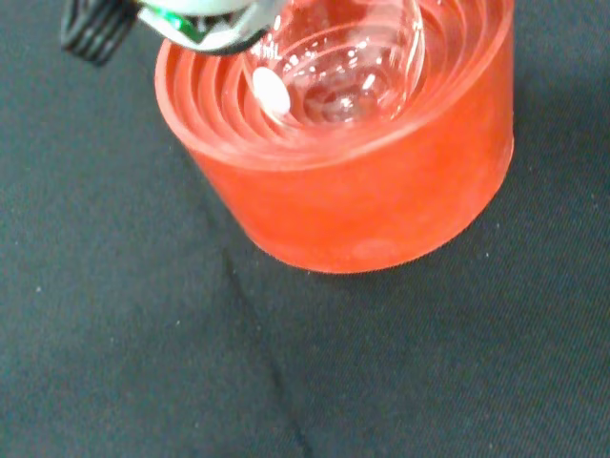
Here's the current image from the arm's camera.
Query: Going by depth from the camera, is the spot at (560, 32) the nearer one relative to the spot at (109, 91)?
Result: Yes
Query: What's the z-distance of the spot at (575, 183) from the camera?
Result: 0.167 metres
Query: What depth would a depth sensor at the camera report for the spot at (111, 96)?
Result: 0.240 metres
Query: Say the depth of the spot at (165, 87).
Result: 0.156 metres
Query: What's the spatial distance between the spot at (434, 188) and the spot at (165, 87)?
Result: 0.075 metres
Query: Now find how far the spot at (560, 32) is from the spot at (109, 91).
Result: 0.173 metres
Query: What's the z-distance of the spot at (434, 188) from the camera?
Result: 0.144 metres
